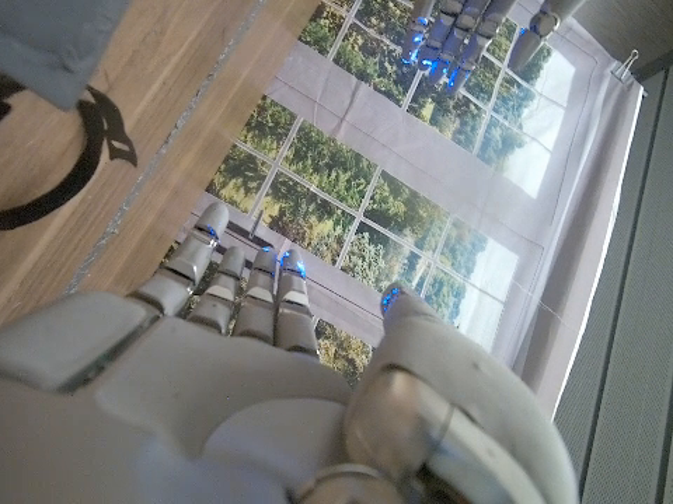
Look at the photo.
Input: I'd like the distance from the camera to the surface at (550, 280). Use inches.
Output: 32.2 inches from the camera.
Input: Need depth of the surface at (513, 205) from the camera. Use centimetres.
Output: It's about 81.4 centimetres away.
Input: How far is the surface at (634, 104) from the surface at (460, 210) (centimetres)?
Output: That's roughly 67.5 centimetres.
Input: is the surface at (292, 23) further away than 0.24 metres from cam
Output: yes
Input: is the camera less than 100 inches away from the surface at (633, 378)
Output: yes
